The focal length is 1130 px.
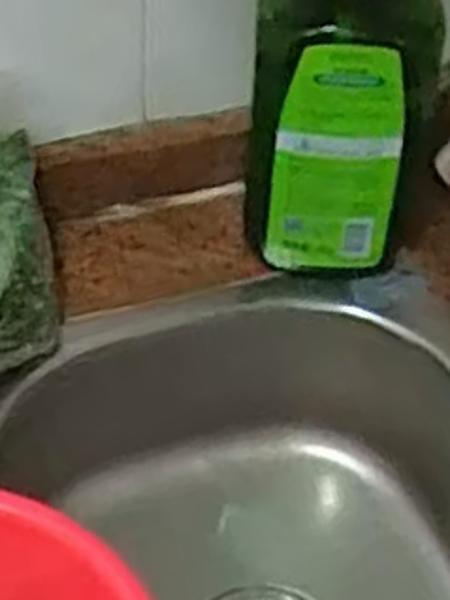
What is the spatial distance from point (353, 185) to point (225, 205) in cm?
13.4

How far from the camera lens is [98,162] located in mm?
811

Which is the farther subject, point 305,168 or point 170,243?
point 170,243

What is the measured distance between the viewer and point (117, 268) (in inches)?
32.23

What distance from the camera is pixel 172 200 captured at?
0.85 m

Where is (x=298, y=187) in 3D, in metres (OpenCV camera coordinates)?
(0.049, -0.075, 0.753)

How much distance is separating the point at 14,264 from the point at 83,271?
10.1cm

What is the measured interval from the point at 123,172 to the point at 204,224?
2.99 inches

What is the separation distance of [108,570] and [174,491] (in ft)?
0.96

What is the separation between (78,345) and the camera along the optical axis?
2.517 ft

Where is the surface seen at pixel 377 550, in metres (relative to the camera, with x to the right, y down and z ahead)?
(0.107, 0.175, 0.840)

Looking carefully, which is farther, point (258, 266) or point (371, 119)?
point (258, 266)

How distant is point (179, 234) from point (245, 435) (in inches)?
6.19

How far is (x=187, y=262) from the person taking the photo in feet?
2.70

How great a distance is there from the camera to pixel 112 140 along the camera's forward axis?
0.81 meters

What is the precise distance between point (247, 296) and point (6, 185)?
0.609ft

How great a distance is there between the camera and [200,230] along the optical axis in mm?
849

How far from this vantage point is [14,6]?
76.0 cm

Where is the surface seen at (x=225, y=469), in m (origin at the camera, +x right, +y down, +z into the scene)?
(-0.001, 0.123, 0.855)

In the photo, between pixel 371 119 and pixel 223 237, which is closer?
pixel 371 119

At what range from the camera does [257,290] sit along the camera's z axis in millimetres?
805
